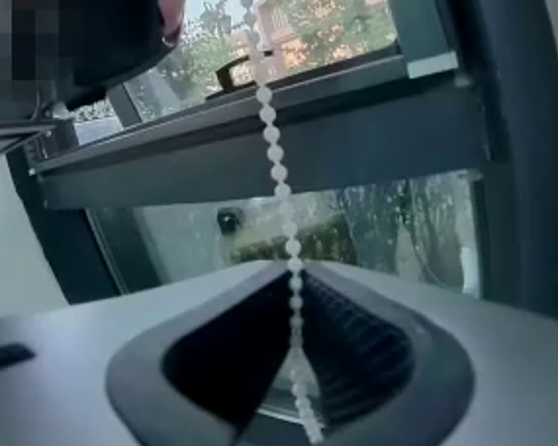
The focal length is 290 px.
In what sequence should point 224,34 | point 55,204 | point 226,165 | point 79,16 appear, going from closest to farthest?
point 79,16 < point 226,165 < point 224,34 < point 55,204

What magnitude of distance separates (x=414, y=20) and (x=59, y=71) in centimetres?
19.4

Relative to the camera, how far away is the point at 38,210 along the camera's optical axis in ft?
1.73

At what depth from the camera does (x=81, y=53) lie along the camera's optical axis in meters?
0.10

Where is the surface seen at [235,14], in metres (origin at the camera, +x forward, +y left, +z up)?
(0.403, 0.079, 0.337)

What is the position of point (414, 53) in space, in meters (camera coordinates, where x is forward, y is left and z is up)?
(0.151, -0.086, 0.101)

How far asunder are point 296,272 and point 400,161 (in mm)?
144

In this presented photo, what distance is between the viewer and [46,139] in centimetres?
50.6

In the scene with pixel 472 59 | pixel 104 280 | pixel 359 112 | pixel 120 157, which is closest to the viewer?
pixel 472 59

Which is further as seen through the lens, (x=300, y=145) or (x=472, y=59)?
(x=300, y=145)

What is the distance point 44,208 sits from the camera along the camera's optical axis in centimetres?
53.7

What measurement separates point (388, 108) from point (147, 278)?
72.3 cm

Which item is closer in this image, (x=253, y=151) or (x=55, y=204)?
(x=253, y=151)

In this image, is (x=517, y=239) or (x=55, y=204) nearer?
(x=517, y=239)

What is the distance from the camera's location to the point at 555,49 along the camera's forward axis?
0.302ft

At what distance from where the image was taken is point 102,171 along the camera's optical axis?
15.09 inches

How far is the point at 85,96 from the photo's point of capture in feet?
0.37

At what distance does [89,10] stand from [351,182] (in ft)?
0.68

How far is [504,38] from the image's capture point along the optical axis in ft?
0.33

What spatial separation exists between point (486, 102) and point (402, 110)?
58 millimetres

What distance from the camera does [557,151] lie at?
115 mm

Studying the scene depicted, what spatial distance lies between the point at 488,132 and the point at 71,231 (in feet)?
2.39

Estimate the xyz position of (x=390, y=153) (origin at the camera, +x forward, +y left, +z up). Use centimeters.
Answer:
(20.8, -8.3, 4.8)
